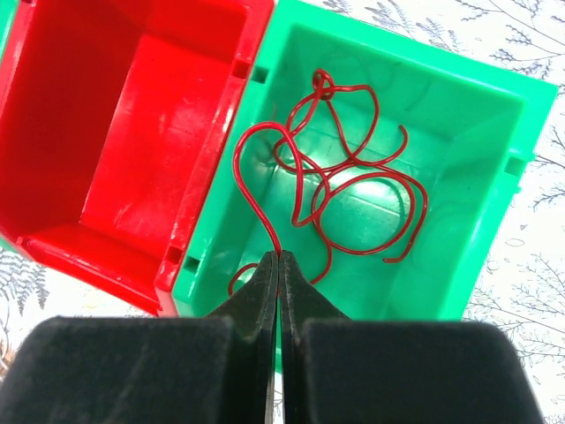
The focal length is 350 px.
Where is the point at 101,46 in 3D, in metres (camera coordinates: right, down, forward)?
(-0.110, -0.102, 0.207)

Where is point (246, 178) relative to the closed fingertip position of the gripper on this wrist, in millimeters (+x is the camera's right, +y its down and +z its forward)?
(-17, -38, 25)

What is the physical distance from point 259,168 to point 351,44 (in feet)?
0.250

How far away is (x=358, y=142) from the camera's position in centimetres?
21.8

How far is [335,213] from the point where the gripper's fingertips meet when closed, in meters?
0.084

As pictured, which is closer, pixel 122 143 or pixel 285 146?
pixel 285 146

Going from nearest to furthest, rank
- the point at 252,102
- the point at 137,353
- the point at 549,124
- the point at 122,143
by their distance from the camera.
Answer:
the point at 137,353 < the point at 252,102 < the point at 549,124 < the point at 122,143

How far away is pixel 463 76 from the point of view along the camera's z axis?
0.140 meters

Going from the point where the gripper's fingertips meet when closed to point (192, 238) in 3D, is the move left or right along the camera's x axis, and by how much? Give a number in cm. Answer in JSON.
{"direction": "left", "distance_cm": 3.9}

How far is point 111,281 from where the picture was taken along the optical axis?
20.3 centimetres

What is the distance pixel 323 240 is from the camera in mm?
225

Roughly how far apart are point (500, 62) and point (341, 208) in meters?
0.132

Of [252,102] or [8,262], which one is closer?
[252,102]

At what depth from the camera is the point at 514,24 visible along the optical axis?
8.18 inches

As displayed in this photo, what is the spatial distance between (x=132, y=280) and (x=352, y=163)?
0.149 metres

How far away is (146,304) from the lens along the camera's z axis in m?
0.203

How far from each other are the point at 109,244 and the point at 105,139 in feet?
0.242

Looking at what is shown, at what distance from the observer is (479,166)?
15.7cm

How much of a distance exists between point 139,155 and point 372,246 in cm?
17.0

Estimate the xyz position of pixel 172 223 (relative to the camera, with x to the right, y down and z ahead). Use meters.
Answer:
(-0.076, 0.005, 0.239)

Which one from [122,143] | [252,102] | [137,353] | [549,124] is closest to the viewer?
[137,353]

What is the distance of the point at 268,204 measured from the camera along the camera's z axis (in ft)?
0.749

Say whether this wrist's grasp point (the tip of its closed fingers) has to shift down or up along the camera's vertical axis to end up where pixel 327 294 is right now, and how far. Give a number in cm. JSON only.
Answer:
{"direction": "down", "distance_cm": 3.2}

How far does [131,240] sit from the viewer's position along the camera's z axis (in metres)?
0.242

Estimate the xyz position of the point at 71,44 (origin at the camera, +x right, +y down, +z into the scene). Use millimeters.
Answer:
(-116, -94, 188)

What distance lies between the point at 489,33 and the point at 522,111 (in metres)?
0.107

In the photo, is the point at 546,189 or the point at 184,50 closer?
the point at 546,189
